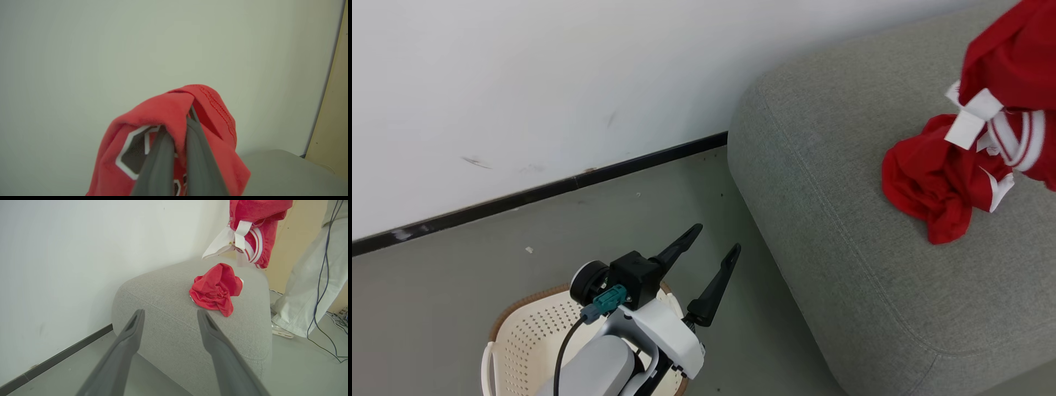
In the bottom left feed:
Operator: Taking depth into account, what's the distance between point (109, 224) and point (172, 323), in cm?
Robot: 40.2 cm
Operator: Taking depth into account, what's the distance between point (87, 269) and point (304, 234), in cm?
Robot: 204.7 cm
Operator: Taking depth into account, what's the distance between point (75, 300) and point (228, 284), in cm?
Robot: 52.7 cm
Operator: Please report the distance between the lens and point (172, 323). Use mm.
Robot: 384 mm
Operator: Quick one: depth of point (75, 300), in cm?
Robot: 48.0 cm
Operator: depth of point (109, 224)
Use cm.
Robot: 45.5 cm
